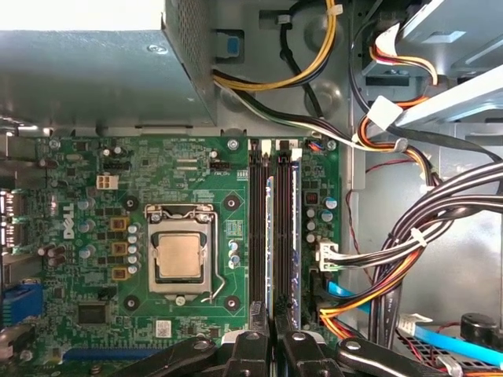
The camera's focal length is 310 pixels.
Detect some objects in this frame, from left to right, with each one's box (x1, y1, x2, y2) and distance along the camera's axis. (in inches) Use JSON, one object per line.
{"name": "green computer motherboard", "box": [0, 136, 340, 377], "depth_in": 9.0}
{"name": "metal drive bracket", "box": [368, 65, 503, 137], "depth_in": 4.2}

